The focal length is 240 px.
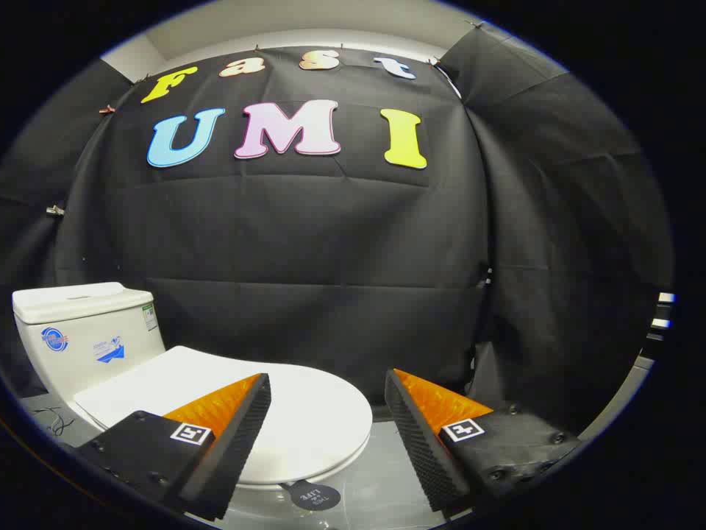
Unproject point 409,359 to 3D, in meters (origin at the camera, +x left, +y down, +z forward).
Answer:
(-0.203, 0.373, 0.766)

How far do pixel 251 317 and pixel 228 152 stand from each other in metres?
0.642

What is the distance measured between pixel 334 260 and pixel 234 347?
1.458 ft

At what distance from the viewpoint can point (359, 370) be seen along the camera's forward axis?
729mm

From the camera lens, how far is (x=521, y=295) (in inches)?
26.76

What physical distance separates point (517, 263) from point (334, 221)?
64.8 centimetres

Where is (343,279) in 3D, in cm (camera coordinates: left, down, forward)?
(2.7, 4.9, 72.2)

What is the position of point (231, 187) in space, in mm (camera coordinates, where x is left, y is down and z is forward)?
(380, -290, 662)

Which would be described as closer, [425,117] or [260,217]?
[260,217]

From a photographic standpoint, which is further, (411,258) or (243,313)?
(411,258)

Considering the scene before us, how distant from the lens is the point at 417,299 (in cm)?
76.8

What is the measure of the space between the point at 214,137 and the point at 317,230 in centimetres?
56.9

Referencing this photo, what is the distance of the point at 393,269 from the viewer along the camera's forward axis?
75.3cm

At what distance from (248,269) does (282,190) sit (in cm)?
29.9

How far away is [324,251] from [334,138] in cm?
45.3

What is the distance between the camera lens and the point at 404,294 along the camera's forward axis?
759mm

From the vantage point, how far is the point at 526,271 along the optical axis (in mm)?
671

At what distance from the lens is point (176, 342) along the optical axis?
1.970 ft

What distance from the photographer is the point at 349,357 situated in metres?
0.722

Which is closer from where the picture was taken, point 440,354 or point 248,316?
point 248,316

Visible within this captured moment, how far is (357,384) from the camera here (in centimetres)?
72.7
